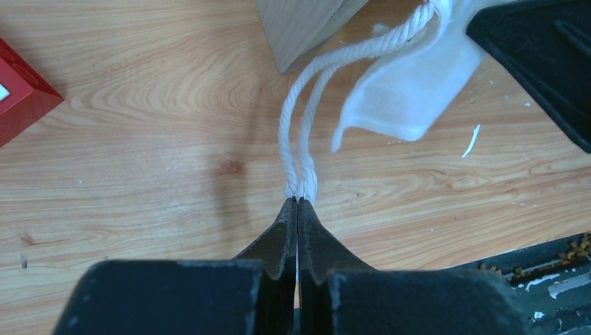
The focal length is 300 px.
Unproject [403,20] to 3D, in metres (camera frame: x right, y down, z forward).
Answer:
(0.082, -0.120, 0.240)

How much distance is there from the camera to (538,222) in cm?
29.3

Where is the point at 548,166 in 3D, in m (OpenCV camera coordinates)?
(0.241, -0.004, 0.291)

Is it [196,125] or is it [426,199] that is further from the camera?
[426,199]

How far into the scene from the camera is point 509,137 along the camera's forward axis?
276mm

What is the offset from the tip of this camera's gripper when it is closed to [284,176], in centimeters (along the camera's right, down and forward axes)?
(-1.1, -1.3, 7.4)

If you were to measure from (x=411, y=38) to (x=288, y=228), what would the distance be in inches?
3.91

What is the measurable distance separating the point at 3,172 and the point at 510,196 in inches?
15.35

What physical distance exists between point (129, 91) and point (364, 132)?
6.62 inches

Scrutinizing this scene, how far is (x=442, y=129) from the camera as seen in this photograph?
256mm

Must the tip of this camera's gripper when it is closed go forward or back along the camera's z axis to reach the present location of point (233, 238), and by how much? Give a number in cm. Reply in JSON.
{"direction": "forward", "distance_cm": 6.8}

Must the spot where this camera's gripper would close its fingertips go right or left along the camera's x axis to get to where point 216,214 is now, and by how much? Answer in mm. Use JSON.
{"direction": "left", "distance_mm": 58}

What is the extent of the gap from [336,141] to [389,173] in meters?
0.053

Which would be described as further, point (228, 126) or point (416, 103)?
point (228, 126)

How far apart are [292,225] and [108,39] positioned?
0.176 m

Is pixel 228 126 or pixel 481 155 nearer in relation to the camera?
pixel 228 126

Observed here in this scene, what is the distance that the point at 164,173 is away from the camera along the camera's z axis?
202 mm

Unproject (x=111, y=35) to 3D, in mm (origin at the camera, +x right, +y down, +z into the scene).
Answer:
(-120, -85, 188)

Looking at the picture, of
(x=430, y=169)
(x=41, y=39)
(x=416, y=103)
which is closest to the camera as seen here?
(x=416, y=103)

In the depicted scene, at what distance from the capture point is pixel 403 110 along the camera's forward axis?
0.526 feet

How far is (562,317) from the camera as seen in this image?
12.15 inches

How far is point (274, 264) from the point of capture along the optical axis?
0.244 ft

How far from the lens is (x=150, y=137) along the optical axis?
19.8 cm

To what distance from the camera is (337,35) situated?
8.89 inches

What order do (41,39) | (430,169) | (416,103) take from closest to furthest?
(416,103), (41,39), (430,169)

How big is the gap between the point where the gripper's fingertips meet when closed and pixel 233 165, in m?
0.082

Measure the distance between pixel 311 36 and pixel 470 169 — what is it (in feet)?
0.665
